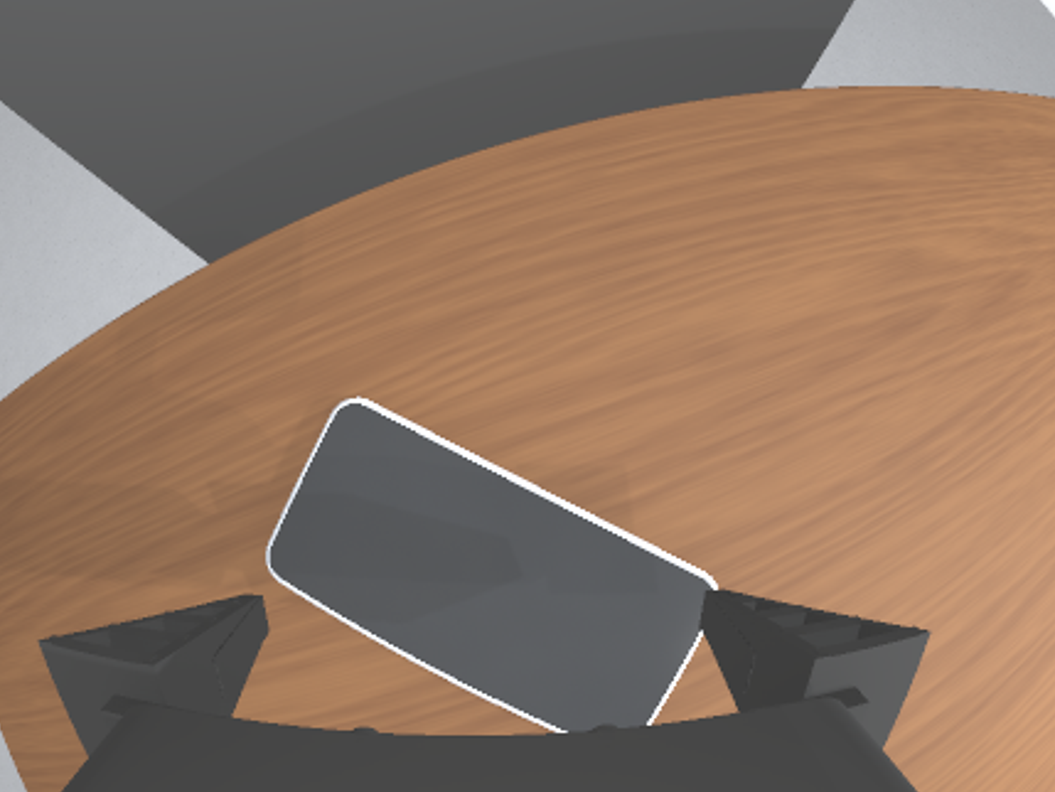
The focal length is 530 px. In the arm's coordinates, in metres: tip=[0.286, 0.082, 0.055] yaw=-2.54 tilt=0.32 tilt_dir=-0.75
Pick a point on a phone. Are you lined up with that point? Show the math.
Phone: pixel (485, 576)
Where the gripper would land: (493, 593)
Offset right in the picture ≈ -0.002 m
Offset up in the picture ≈ 0.005 m
Picture right, in the arm's axes = (cos(yaw), sin(yaw)) = (cos(-2.54), sin(-2.54)) = (-0.824, -0.566)
Picture up, in the arm's axes = (-sin(yaw), cos(yaw)) = (0.566, -0.824)
Move = offset right * picture right + offset up * picture up = -0.002 * (-0.824, -0.566) + 0.005 * (0.566, -0.824) = (0.004, -0.003) m
Goal = tip + move = (0.286, 0.082) + (0.004, -0.003) = (0.290, 0.079) m
Length of the move = sqrt(0.004^2 + (-0.003)^2) = 0.005 m
Lined up (within 0.02 m)? 0.005 < 0.02, so yes
